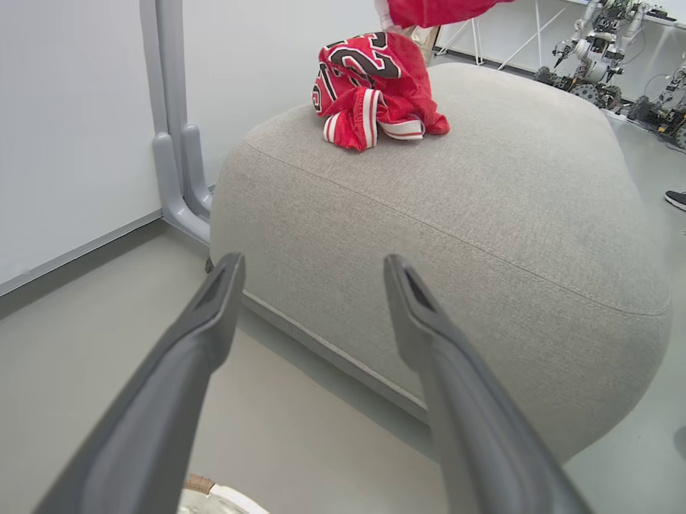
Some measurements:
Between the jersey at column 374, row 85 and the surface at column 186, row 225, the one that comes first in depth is the jersey at column 374, row 85.
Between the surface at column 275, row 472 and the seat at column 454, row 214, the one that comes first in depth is the seat at column 454, row 214.
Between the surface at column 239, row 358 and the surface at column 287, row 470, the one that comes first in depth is the surface at column 287, row 470.
